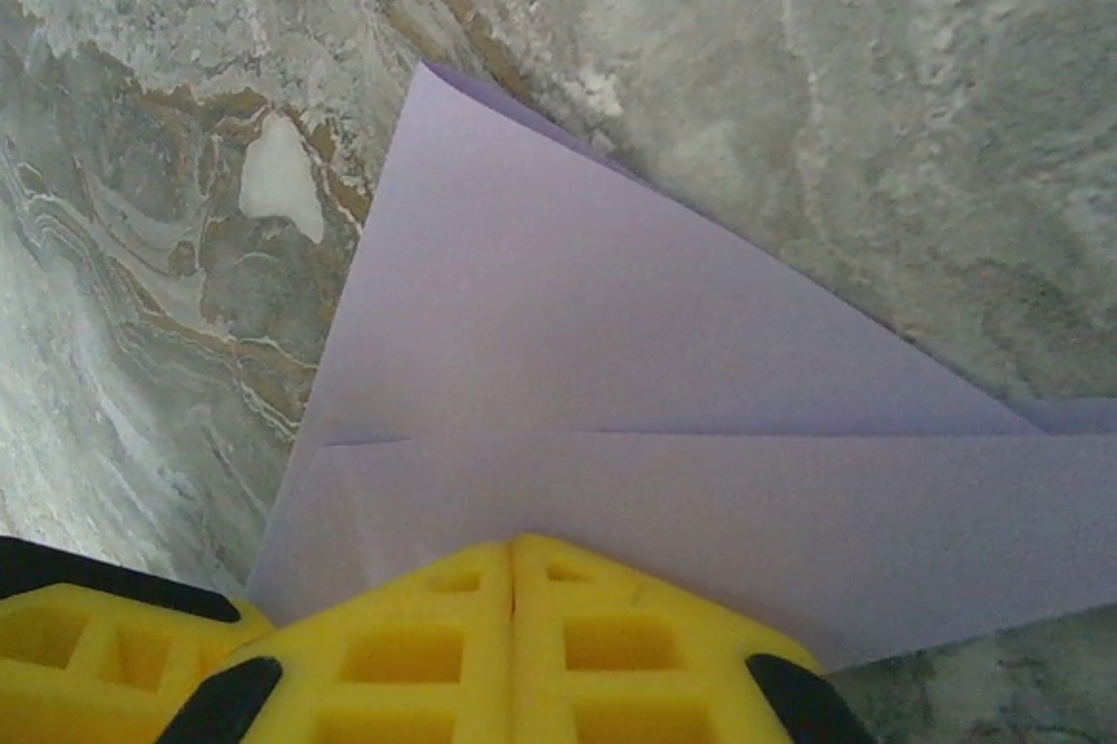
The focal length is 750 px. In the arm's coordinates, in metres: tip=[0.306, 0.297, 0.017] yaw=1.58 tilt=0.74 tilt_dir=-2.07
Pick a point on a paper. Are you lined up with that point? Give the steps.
Paper: at (536, 306)
Going straight down, the gripper lands at: (523, 571)
Gap right in the image ≈ 0.004 m
Gap up in the image ≈ 0.035 m
Image right, in the arm's axes = (cos(yaw), sin(yaw)) = (cos(1.58), sin(1.58)) = (-0.009, 1.000)
Image up, in the arm's axes = (-sin(yaw), cos(yaw)) = (-1.000, -0.009)
Move = gap right × image right + gap up × image up = 0.004 × (-0.009, 1.000) + 0.035 × (-1.000, -0.009) = (-0.035, 0.004) m
Target = tip + move = (0.306, 0.297) + (-0.035, 0.004) = (0.271, 0.301) m
Length of the move = √((-0.035)² + 0.004²) = 0.035 m
Lined up (within 0.02 m)? 0.035 ≥ 0.02, so no
